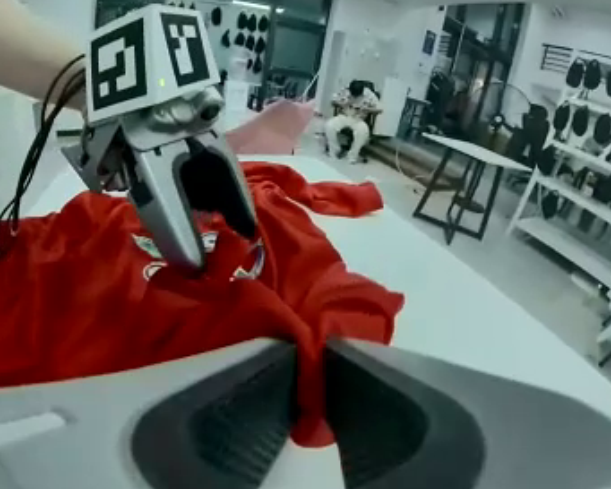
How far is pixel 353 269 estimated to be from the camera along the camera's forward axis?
13.61 inches

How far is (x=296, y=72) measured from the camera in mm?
3991

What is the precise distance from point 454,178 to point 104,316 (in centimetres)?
394.7

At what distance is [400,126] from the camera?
476.3cm

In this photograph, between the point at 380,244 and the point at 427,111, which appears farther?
the point at 427,111

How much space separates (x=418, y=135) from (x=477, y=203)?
2849 mm

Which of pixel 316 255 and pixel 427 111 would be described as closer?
pixel 316 255

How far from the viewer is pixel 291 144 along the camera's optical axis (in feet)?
5.55

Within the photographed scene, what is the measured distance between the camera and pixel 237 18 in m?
3.21

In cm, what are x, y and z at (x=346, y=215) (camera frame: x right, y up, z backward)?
(7.0, 4.8, -45.4)

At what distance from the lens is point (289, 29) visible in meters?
3.55

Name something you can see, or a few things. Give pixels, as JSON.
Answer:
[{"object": "red cloth", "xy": [316, 337]}]

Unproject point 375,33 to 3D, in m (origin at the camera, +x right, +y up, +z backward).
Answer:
(1.192, 3.540, -3.666)

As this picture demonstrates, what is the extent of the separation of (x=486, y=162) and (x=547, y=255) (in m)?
1.41

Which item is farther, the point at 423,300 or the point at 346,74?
the point at 346,74

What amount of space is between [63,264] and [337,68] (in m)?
4.36

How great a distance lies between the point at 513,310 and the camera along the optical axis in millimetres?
305

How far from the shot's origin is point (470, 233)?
2240 millimetres
